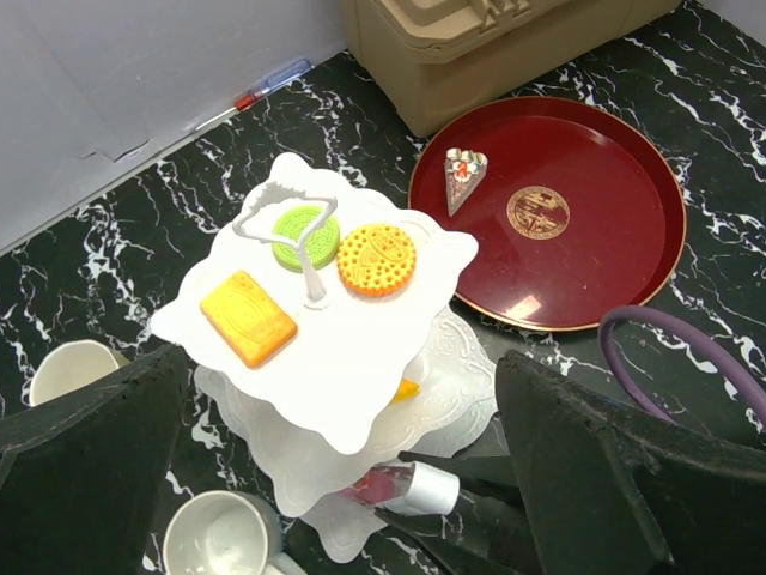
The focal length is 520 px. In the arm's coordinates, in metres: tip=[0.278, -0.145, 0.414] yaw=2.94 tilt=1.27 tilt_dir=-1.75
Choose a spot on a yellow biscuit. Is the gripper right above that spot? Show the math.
Yellow biscuit: at (253, 322)
Going straight down, the gripper lands at: (359, 423)
Error right in the image ≈ -0.062 m
Error up in the image ≈ 0.059 m
Image right, in the arm's axes = (cos(yaw), sin(yaw)) = (cos(2.94), sin(2.94)) = (-0.980, 0.200)
Image up, in the arm's axes = (-sin(yaw), cos(yaw)) = (-0.200, -0.980)
Move = error right × image right + error up × image up = -0.062 × (-0.980, 0.200) + 0.059 × (-0.200, -0.980) = (0.049, -0.070) m
Target = tip + move = (0.278, -0.145) + (0.049, -0.070) = (0.327, -0.215) m
Distance to move = √(0.049² + (-0.070)²) = 0.085 m
Lined up (within 0.02 m)? 0.085 ≥ 0.02, so no
